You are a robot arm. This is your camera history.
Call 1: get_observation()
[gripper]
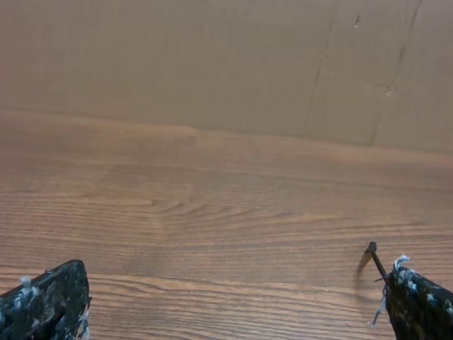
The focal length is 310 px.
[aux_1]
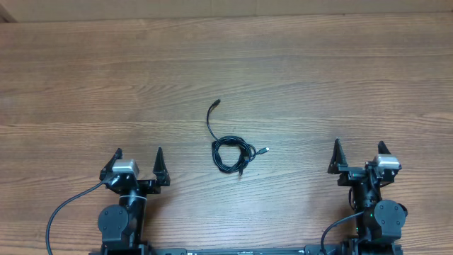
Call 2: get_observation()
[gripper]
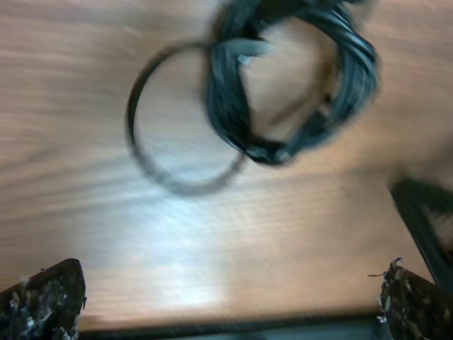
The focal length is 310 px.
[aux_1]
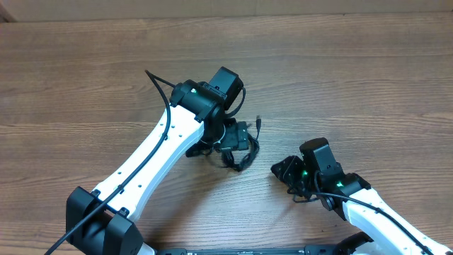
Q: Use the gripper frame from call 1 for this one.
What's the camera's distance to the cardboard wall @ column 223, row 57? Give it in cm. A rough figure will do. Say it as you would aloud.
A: Fifty-five centimetres.
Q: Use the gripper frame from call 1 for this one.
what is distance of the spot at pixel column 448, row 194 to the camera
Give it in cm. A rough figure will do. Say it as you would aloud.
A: Forty-eight centimetres.
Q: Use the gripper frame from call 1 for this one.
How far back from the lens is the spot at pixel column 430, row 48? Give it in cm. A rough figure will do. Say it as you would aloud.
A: Fifty-three centimetres.
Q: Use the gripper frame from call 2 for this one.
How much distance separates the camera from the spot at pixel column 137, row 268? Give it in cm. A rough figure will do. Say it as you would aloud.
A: Twenty-nine centimetres.
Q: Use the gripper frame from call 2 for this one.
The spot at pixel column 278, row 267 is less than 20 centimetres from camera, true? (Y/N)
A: N.
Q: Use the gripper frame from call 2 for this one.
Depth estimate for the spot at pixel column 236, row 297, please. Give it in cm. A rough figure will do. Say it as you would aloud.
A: Thirty-two centimetres.
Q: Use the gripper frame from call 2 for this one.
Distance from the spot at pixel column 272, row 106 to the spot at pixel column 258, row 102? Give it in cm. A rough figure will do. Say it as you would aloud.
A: One centimetre.
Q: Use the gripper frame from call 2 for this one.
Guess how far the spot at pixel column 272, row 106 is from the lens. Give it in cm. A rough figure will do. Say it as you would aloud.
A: Twenty-three centimetres.
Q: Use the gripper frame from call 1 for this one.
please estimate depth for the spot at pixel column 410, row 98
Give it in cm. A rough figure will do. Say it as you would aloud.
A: Fifty-eight centimetres.
